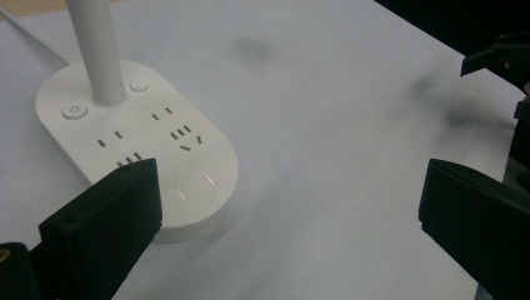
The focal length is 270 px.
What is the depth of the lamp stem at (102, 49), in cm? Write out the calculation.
True size ~ 2.4 cm
Opposite edges: (81, 56), (115, 45)
Size in the image = sqrt((115 - 81)**2 + (56 - 45)**2) = 36 px
Depth = focal length * true size / size in the image = 270 * 2.4 / 36 = 18.0 cm
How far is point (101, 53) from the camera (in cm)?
17.7
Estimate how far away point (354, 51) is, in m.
0.426
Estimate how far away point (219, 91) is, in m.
0.299
